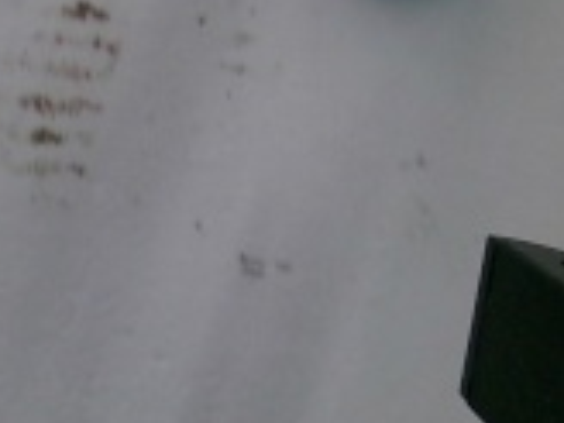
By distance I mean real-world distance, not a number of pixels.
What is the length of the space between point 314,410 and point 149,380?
5.1 centimetres

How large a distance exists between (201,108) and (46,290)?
0.078m

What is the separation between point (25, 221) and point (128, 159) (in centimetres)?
4.0

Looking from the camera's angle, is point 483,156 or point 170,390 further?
point 483,156

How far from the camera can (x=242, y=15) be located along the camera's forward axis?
0.836 feet

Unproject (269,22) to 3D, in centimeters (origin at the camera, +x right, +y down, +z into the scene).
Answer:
(-0.5, -6.2, 25.5)

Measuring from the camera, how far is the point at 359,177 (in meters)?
0.246

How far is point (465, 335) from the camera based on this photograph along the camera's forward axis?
23.8 cm

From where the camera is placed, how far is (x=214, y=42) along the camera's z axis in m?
0.252

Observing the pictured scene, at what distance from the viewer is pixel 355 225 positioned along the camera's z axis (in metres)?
0.243

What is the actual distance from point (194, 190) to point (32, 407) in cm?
8.7

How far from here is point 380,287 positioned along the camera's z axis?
239 mm

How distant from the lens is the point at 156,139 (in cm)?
24.5

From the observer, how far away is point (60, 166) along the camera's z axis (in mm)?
241

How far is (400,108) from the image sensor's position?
251 millimetres

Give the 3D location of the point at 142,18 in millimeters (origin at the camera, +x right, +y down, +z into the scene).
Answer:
(-48, -65, 253)

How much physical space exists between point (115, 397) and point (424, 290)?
0.330 feet

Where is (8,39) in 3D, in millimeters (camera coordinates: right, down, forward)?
(-94, -60, 249)
